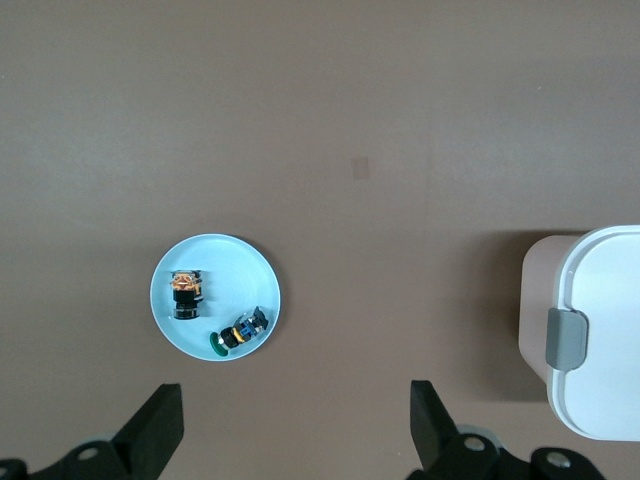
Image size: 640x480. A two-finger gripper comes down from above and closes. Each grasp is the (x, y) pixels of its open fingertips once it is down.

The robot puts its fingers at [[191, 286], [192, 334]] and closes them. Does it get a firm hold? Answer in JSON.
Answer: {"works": false, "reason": "finger_hits_object"}

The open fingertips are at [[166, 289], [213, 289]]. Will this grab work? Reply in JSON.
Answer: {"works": true}

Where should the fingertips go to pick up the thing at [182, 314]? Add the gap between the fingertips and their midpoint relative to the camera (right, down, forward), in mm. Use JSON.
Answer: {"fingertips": [[170, 308], [207, 276]], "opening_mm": 75, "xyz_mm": [-193, 69, 556]}

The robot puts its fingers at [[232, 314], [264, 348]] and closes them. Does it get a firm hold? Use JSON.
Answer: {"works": true}

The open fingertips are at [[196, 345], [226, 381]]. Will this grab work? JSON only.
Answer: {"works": false, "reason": "slips"}

